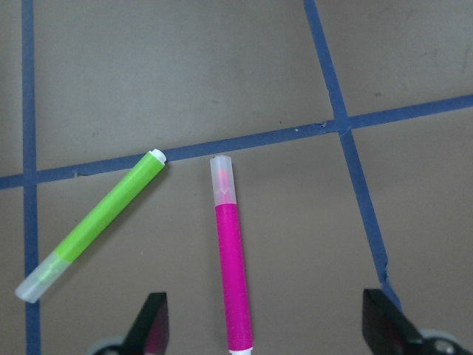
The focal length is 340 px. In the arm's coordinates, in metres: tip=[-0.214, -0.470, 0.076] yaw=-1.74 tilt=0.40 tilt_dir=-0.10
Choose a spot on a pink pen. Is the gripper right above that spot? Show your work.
Pink pen: pixel (239, 332)
Spot straight below the gripper: (259, 295)
Gap right in the image: about -0.014 m
Gap up in the image: about -0.022 m
Image right, in the arm's axes = (cos(yaw), sin(yaw)) = (cos(-1.74), sin(-1.74)) = (-0.168, -0.986)
Image up, in the arm's axes = (-sin(yaw), cos(yaw)) = (0.986, -0.168)
Move = gap right * image right + gap up * image up = -0.014 * (-0.168, -0.986) + (-0.022) * (0.986, -0.168) = (-0.019, 0.018) m
New position = tip + move = (-0.214, -0.470) + (-0.019, 0.018) = (-0.233, -0.452) m
Distance to move = sqrt((-0.019)^2 + 0.018^2) = 0.026 m
Lined up (within 0.02 m)? 0.026 >= 0.02, so no
